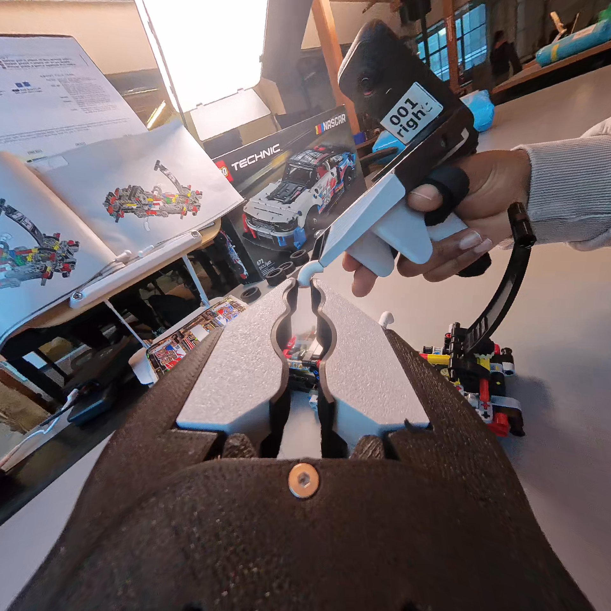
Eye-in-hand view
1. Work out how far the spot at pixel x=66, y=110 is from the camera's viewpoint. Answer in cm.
42cm
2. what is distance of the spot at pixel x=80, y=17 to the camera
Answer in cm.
243cm
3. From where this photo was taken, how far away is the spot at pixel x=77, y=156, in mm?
396mm
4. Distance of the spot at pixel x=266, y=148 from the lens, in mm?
536mm
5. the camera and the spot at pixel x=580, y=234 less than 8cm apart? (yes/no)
no
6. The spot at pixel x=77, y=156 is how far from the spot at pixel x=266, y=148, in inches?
13in
